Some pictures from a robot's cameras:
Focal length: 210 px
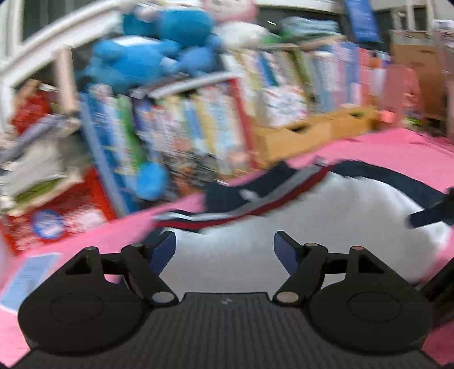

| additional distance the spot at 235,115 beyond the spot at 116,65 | 5 inches |
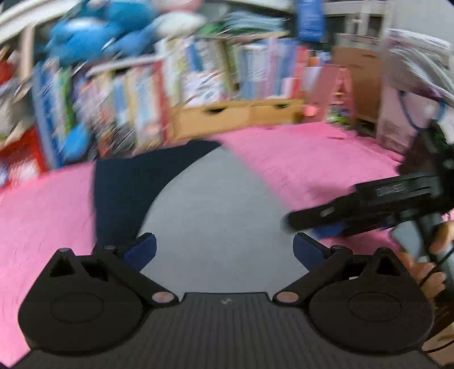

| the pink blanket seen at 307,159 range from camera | 18 inches |
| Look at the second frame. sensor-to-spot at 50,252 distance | 8 inches |
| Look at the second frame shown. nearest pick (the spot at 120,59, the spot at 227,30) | the spot at 120,59 |
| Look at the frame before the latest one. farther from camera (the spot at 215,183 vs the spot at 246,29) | the spot at 246,29 |
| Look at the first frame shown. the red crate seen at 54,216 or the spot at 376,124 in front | the red crate seen at 54,216 |
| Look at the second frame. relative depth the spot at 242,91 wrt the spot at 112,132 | 5 inches |
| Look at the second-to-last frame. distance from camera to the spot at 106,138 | 15 inches |
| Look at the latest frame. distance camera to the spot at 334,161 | 18 inches |
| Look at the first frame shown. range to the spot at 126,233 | 14 inches |
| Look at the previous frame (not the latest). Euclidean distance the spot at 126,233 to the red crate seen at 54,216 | 8 inches |
